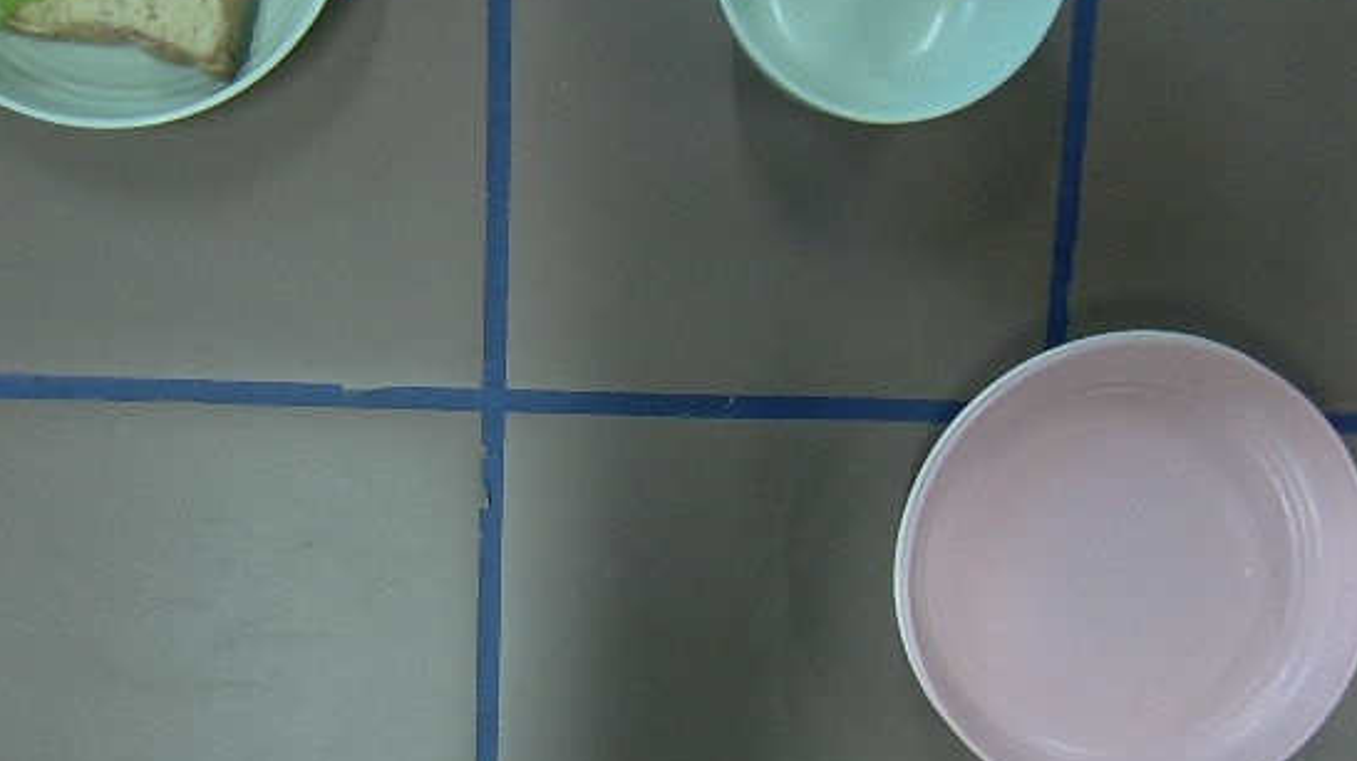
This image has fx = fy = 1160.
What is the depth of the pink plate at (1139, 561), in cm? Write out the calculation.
True size ≈ 20.1 cm
Edges: (967, 743), (1309, 401)
Size in pixels = √((1309 − 967)² + (743 − 401)²) = 484 px
Depth = focal length × true size / size in pixels = 1160 × 20.1 / 484 = 48.2 cm
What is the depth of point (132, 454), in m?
0.498
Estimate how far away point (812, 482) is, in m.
0.508
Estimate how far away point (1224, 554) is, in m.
0.506
